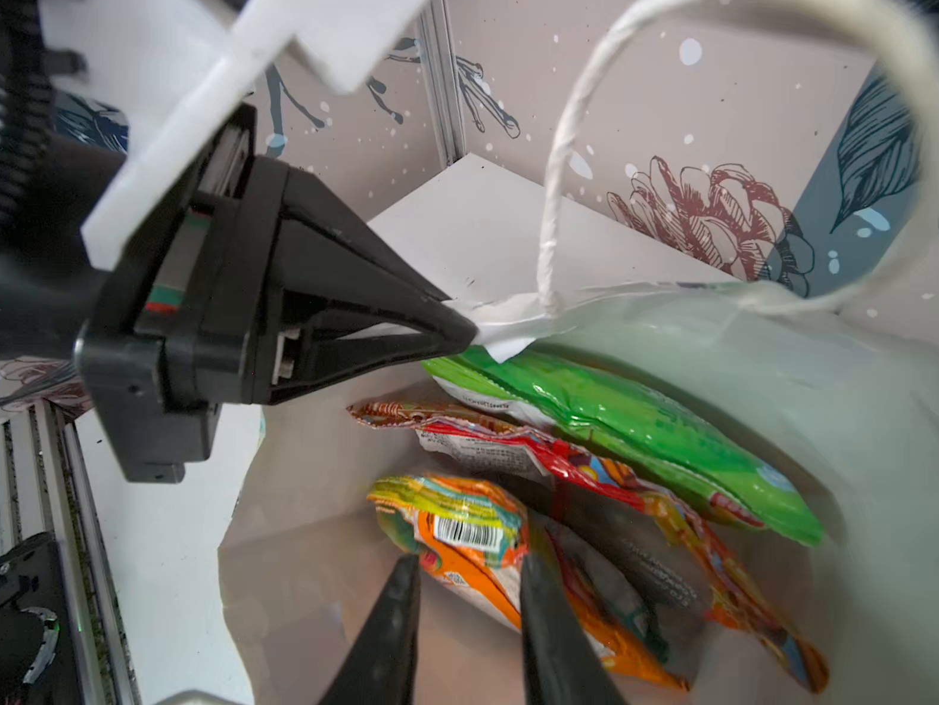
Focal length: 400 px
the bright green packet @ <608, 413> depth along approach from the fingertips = 0.078 m
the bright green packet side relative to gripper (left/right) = right
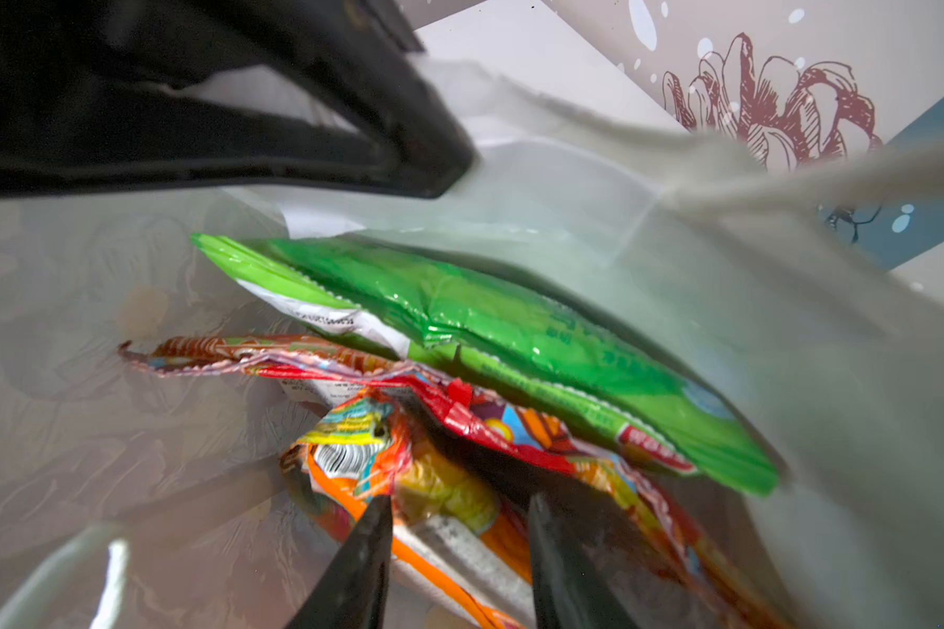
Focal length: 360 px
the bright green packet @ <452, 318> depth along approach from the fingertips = 0.029 m
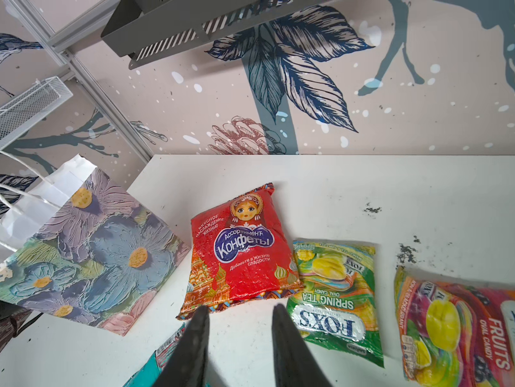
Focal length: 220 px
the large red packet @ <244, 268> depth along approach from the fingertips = 0.218 m
